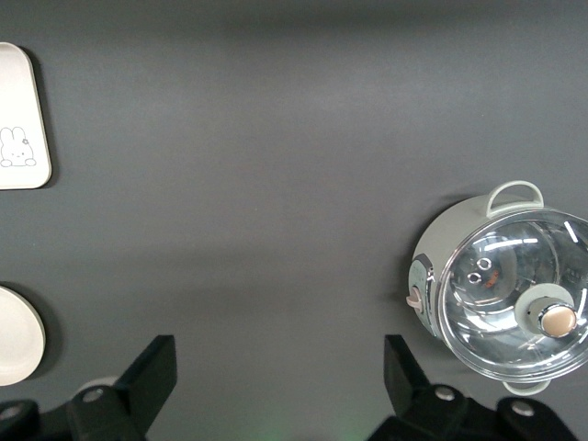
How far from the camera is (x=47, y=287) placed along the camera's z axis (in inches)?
24.53

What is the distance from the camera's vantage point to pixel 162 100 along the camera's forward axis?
1.798 ft

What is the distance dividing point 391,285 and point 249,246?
0.812ft

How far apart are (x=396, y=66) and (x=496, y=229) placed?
27.3 cm

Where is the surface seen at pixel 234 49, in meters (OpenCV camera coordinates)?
(-0.092, -0.258, 0.529)

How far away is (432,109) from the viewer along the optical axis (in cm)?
53.6

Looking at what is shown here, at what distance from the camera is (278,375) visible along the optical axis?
64.2cm

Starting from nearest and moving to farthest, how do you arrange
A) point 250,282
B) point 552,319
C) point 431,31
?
point 552,319 → point 431,31 → point 250,282

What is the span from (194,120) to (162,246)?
0.707ft

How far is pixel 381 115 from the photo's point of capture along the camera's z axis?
540 mm

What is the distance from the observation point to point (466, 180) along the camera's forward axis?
21.91 inches

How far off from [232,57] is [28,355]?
2.064ft

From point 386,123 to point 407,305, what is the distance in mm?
304

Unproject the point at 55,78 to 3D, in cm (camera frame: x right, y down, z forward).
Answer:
(-37.5, -22.3, 54.8)

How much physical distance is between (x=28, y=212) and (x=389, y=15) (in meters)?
0.66

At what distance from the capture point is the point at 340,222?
578 millimetres

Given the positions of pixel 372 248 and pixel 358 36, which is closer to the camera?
pixel 358 36

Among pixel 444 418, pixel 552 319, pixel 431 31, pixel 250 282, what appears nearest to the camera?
pixel 444 418

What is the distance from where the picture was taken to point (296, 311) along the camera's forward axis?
2.017 feet

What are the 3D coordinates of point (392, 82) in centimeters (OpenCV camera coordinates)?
(14.4, -20.9, 53.0)

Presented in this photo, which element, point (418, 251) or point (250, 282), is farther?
point (250, 282)

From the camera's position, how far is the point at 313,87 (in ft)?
1.76
